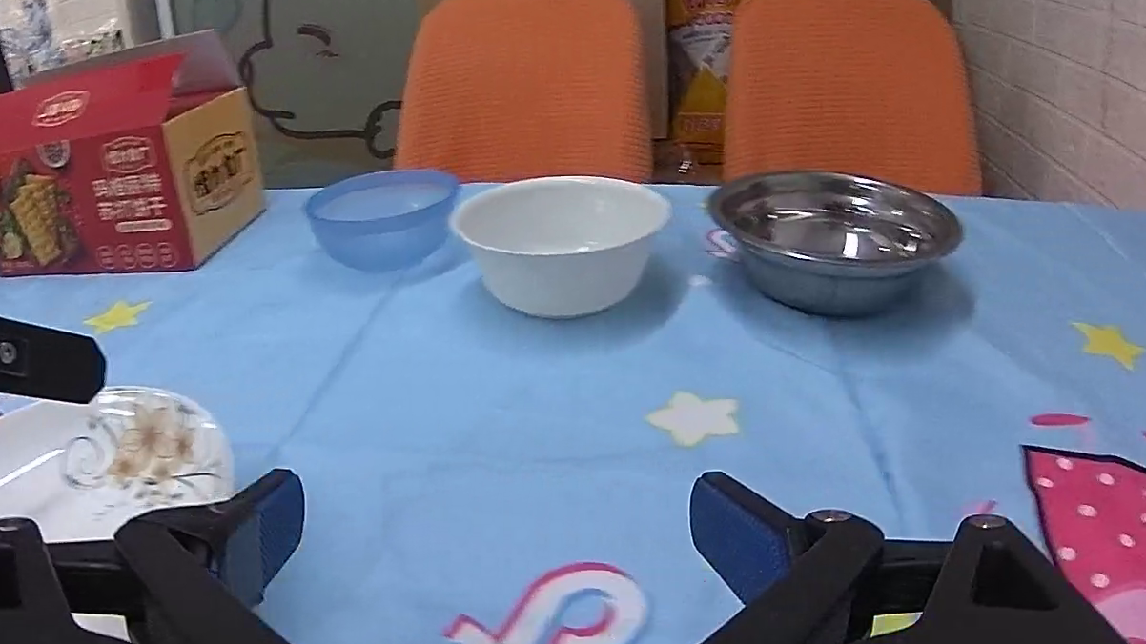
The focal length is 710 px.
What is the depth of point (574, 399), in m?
0.30
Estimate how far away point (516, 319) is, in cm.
37.1
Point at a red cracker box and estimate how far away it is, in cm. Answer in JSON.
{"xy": [124, 162], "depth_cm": 44.2}
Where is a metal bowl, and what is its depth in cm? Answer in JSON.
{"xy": [871, 227], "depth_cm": 37.7}
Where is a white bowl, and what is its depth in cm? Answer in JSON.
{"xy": [548, 273], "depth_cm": 33.6}
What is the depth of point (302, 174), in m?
1.70
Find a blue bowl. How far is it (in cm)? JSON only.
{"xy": [358, 231], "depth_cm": 40.4}
